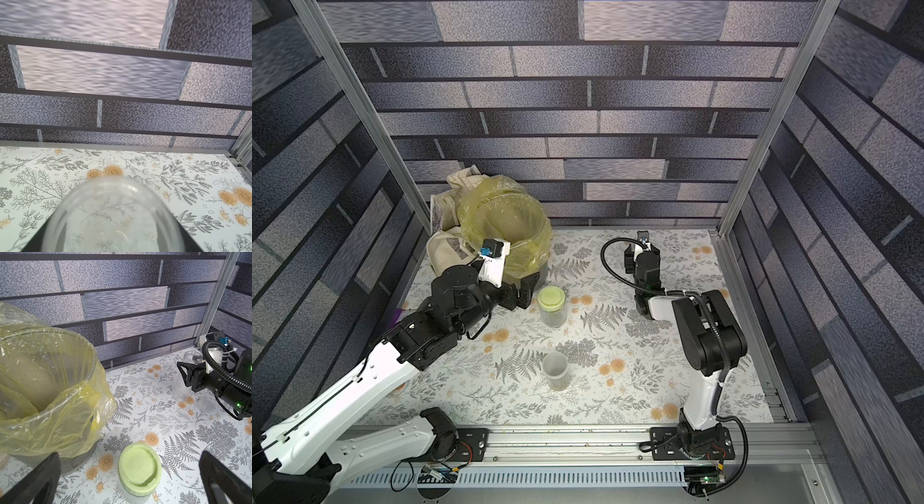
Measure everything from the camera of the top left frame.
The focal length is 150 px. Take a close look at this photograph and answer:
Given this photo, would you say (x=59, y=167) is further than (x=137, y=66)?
No

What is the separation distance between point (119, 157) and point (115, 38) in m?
0.233

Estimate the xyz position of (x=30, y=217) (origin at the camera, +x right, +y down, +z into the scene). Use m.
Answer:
(-0.150, 0.134, 0.213)

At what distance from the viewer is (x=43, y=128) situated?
35.9cm

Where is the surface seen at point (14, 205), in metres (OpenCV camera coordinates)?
(-0.183, 0.122, 0.221)

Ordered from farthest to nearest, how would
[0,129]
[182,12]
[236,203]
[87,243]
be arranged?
[0,129] > [236,203] > [182,12] > [87,243]

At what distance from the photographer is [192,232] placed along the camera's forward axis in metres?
0.246

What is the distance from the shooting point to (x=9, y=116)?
12.94 inches

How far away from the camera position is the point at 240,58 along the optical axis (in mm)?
343

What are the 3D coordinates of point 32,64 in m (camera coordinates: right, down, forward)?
(-0.191, -0.116, 0.284)

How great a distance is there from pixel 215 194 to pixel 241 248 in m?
0.086

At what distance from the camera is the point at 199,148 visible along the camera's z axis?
18.23 inches

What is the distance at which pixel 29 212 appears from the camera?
0.716ft

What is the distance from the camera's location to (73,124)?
14.42 inches

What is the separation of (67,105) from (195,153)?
0.339m

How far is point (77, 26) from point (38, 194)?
0.291 meters

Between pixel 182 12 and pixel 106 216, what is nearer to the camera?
pixel 106 216

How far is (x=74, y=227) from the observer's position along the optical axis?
2.29 inches

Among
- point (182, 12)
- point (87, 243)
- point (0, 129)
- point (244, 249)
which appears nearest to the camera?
point (87, 243)

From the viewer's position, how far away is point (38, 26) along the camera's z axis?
0.837 feet

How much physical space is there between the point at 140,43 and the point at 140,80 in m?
0.069

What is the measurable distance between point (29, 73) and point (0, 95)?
0.090 metres

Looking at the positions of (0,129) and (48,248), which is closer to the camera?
(48,248)
